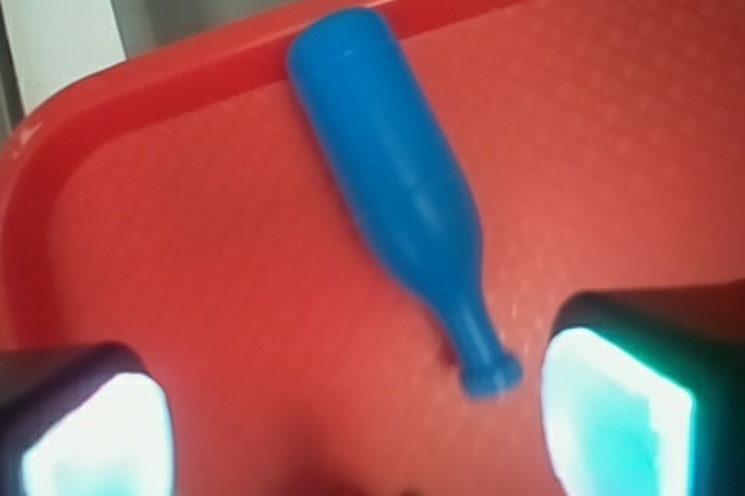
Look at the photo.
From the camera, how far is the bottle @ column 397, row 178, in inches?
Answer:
Somewhere near 5.3in.
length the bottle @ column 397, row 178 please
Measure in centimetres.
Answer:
It's 11.3cm long.
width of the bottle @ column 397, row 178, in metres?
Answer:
Close to 0.032m.
